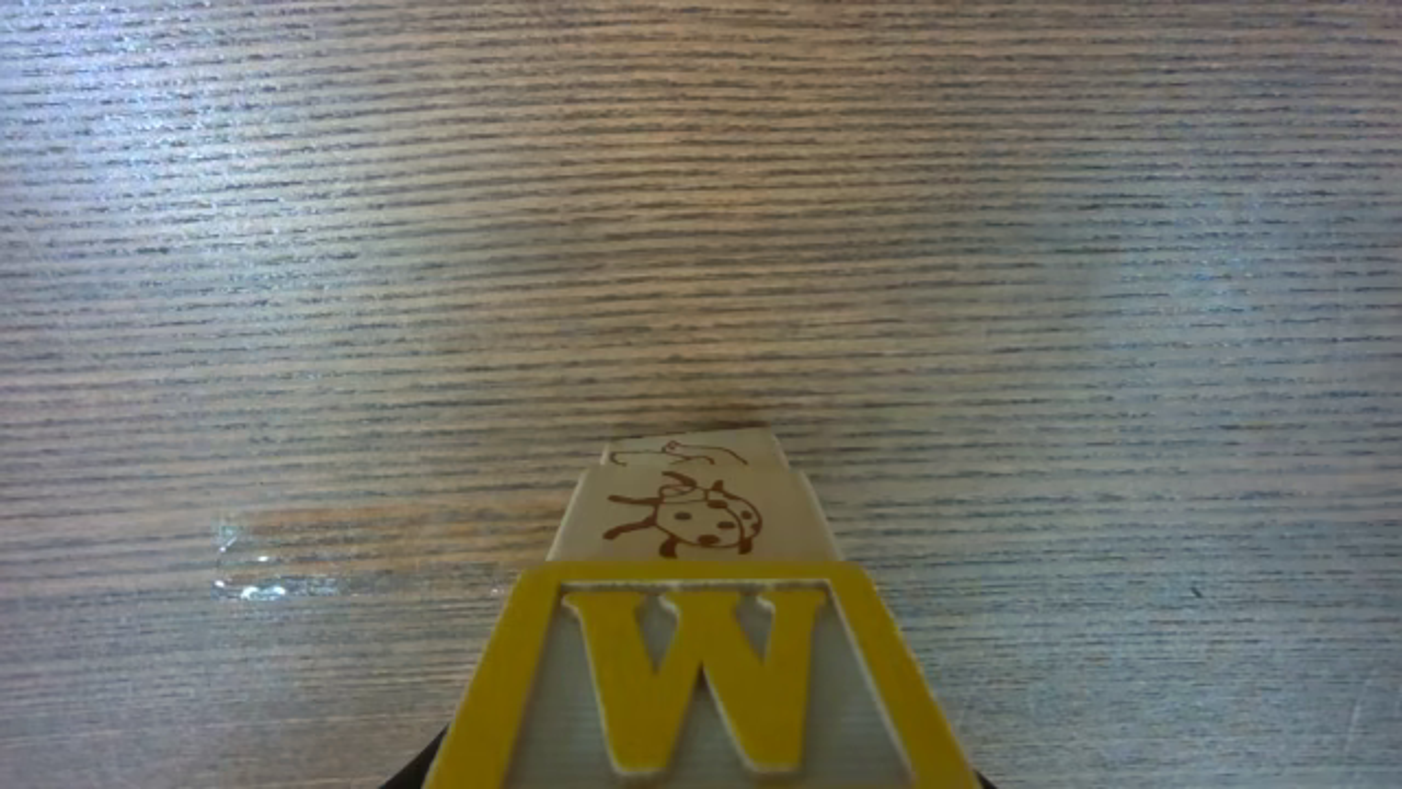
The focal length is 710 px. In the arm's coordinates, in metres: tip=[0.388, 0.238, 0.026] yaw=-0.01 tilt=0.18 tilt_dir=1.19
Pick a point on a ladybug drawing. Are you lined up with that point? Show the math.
Ladybug drawing: pixel (704, 516)
Going straight down, the gripper lands at: (681, 533)
Gap right in the picture ≈ 0.002 m
Gap up in the picture ≈ 0.020 m
Picture right, in the arm's axes = (cos(yaw), sin(yaw)) = (cos(-0.01), sin(-0.01)) = (1.000, -0.010)
Picture up, in the arm's axes = (-sin(yaw), cos(yaw)) = (0.010, 1.000)
Move = gap right × picture right + gap up × picture up = 0.002 × (1.000, -0.010) + 0.020 × (0.010, 1.000) = (0.002, 0.020) m
Target = tip + move = (0.388, 0.238) + (0.002, 0.020) = (0.390, 0.258) m
Distance to move = √(0.002² + 0.020²) = 0.02010 m
Lined up (within 0.02 m)? 0.02010 ≥ 0.02, so no
